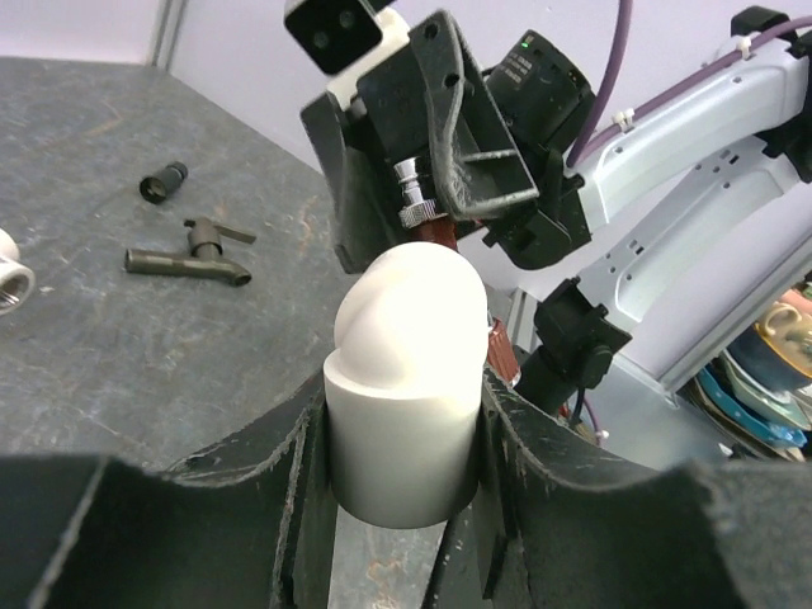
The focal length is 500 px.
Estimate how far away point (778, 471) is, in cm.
3.4
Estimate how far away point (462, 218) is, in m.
0.181
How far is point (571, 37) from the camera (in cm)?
67.5
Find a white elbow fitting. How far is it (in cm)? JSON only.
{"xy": [404, 364], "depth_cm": 9.6}
